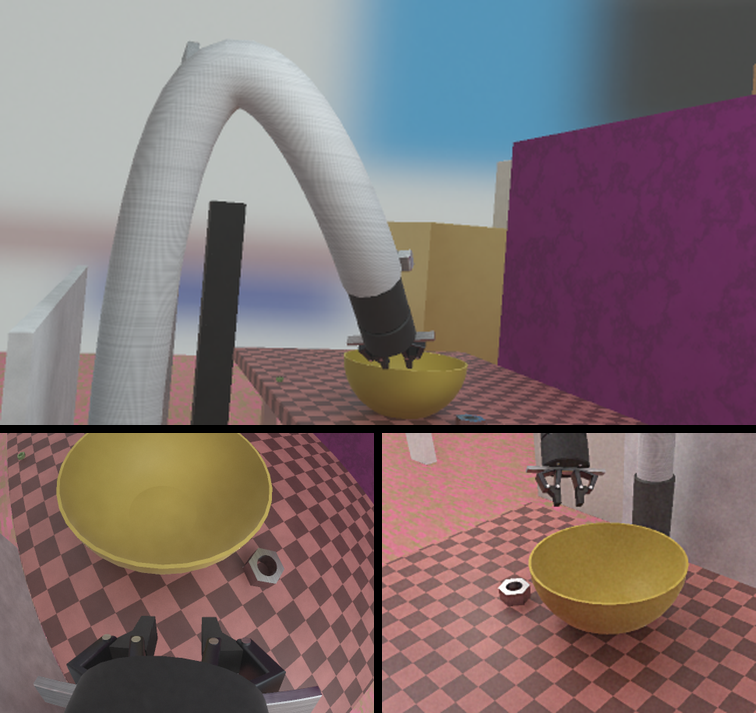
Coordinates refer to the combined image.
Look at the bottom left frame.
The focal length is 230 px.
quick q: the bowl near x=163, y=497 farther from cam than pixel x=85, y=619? yes
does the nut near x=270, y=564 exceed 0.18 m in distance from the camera yes
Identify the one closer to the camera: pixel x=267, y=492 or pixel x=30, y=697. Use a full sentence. Comparing pixel x=267, y=492 with pixel x=30, y=697, the nearer to the camera is pixel x=267, y=492.
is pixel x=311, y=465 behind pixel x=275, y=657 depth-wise yes
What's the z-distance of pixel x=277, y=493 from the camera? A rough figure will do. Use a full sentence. Seen from the camera, pixel x=277, y=493 lies at a depth of 0.30 m.
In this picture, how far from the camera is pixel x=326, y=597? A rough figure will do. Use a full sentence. The range from the camera to pixel x=326, y=597 is 0.26 m.
